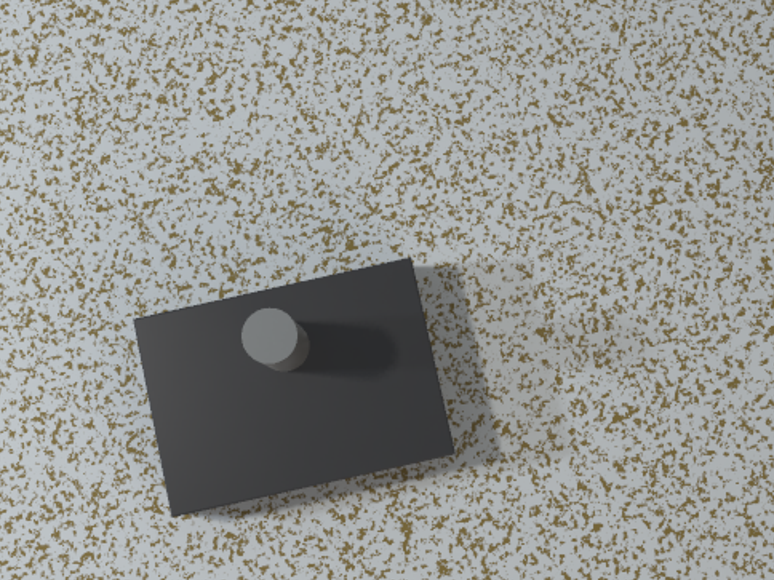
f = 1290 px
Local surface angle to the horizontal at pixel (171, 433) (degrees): 0 deg
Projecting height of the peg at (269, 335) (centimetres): 2.9 centimeters
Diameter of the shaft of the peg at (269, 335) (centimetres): 1.2 centimeters
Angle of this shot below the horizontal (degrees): 83 deg
